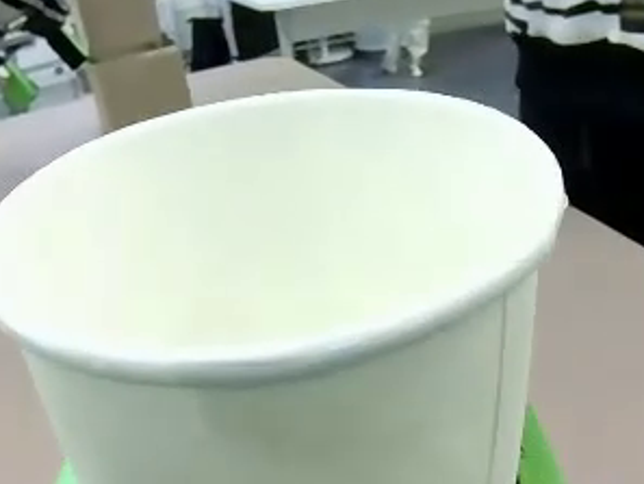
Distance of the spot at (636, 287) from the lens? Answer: about 15 inches
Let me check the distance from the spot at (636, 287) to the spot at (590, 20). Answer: about 8 inches
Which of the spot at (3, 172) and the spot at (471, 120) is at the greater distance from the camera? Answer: the spot at (3, 172)
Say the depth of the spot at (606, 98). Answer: about 21 inches
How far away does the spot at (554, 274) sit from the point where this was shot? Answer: about 16 inches
